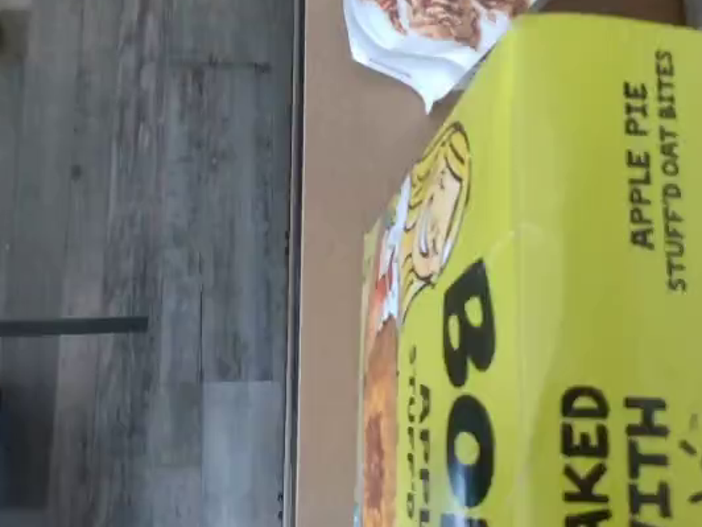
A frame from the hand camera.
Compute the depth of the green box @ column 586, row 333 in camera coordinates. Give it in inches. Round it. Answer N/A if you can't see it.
About 5 in from the camera.
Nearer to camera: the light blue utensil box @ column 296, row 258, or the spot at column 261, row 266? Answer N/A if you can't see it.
N/A
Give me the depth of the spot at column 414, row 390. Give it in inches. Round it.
7 in.
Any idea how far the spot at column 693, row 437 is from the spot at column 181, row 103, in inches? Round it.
The distance is about 39 in.
